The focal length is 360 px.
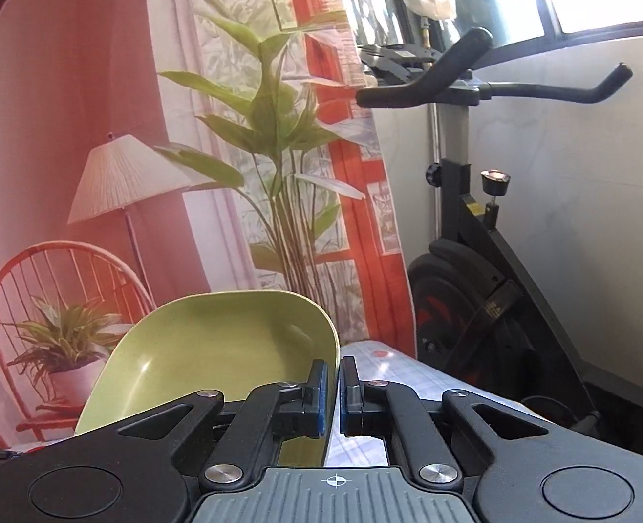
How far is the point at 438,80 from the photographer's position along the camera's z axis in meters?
0.362

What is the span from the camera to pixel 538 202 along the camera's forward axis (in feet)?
2.621

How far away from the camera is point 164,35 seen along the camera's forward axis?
52.8cm

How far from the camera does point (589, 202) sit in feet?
2.140

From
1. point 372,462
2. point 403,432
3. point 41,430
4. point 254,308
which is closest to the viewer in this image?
point 403,432

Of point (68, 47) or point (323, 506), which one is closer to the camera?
point (323, 506)

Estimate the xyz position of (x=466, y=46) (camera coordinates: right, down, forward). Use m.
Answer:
(0.148, -0.226, 0.311)

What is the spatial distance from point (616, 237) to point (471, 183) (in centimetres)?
35.9

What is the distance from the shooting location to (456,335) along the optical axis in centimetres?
79.5

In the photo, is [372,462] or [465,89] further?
[465,89]

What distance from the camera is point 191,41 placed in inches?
21.51

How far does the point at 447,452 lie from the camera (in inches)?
2.41

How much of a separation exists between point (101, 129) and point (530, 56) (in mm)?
938

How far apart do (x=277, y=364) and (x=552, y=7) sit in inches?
41.70

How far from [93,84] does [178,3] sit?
21.6 centimetres

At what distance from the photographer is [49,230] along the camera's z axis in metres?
0.531

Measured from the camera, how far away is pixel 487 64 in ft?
2.814

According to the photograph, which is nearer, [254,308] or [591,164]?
[254,308]

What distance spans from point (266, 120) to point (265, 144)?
44 mm

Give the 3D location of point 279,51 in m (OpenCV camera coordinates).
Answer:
(-0.080, -0.394, 0.600)

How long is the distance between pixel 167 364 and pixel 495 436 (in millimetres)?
168

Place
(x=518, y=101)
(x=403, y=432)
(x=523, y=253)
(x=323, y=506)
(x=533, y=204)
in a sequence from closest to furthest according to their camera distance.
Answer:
(x=323, y=506)
(x=403, y=432)
(x=518, y=101)
(x=533, y=204)
(x=523, y=253)

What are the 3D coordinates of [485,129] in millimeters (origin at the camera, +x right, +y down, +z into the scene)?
(452, -374, 901)
